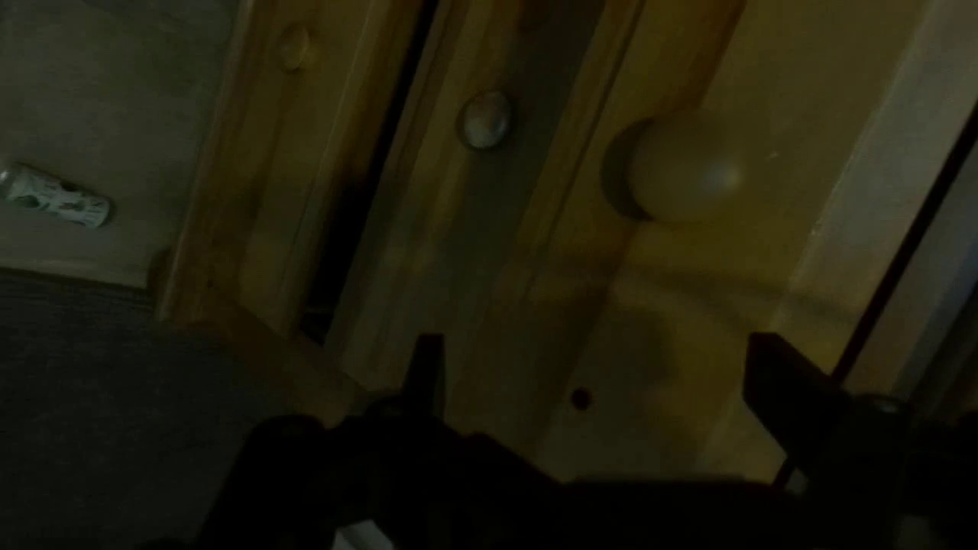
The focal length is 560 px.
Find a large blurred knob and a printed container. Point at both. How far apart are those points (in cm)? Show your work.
Large blurred knob: at (688, 172), depth ≈ 21.1 cm
Printed container: at (57, 195), depth ≈ 63.2 cm
Difference in the image plane ≈ 56.5 cm
Depth difference = 63.2 − 21.1 = 42.1 cm
Total distance = √(difference in the image plane² + depth difference²) = √(56.5² + 42.1²) = 70.5 cm
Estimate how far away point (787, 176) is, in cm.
20.8
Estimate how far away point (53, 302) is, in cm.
67.8
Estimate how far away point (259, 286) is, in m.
0.581
